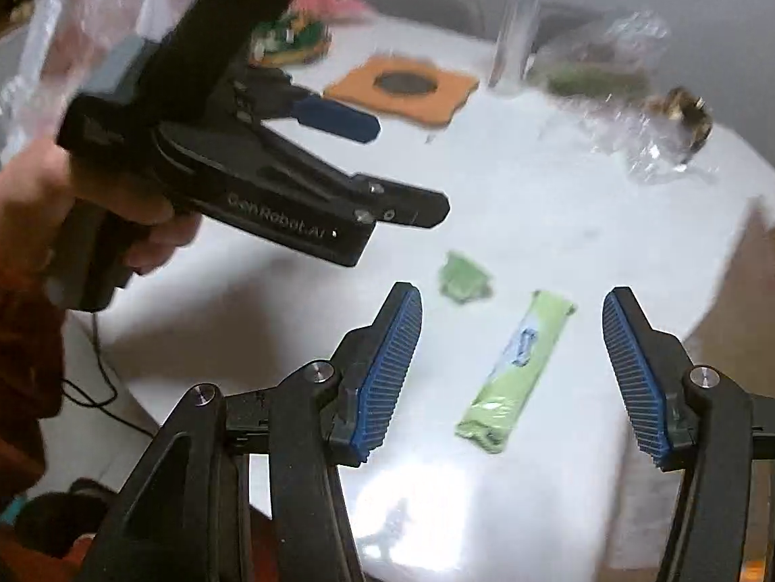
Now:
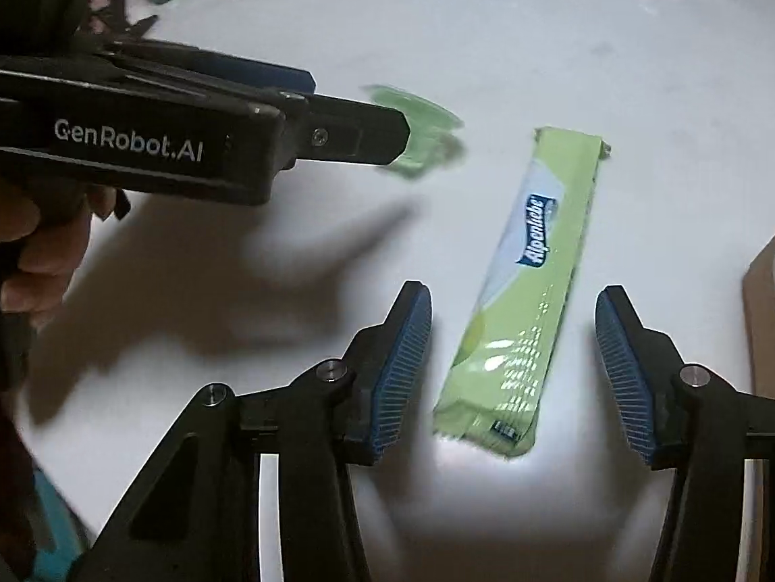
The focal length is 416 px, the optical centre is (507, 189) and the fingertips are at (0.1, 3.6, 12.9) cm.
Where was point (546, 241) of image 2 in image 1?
[529, 354]
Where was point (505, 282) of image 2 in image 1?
[503, 371]
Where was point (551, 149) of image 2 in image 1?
[541, 303]
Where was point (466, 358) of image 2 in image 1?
[480, 402]
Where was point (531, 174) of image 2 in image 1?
[527, 317]
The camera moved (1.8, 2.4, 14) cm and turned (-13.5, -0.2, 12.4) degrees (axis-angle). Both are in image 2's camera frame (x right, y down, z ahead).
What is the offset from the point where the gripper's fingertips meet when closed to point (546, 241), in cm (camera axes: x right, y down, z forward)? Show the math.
Same point in image 1: (529, 354)
Lens distortion: small
With the camera's turn undone = (529, 354) rotated by (13.5, 0.2, -12.4) degrees = (552, 241)
Disparity in x = 552 - 546 = 6 px, too small to triangulate
Depth ≈ 14.3 cm
Right of the camera = (x - centre x) × depth / focal length = (546 - 507) × 14.3 / 416 = 1.3 cm
Down from the camera = (y - centre y) × depth / focal length = (241 - 189) × 14.3 / 416 = 1.8 cm
From the fingertips = (right, down, depth) - fingertips = (1.3, 1.8, 14.3) - (0.1, 3.6, 12.9) = (1.2, -1.8, 1.4) cm
Between the fingers? no
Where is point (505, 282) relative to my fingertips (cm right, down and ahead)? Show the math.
Same point in image 1: (503, 371)
Lens distortion: too large to triangulate
Depth ≈ 13.3 cm
Right of the camera = (x - centre x) × depth / focal length = (505 - 507) × 13.3 / 416 = -0.1 cm
Down from the camera = (y - centre y) × depth / focal length = (282 - 189) × 13.3 / 416 = 3.0 cm
From the fingertips = (right, down, depth) - fingertips = (-0.1, 3.0, 13.3) - (0.1, 3.6, 12.9) = (-0.2, -0.6, 0.4) cm
Between the fingers? maybe
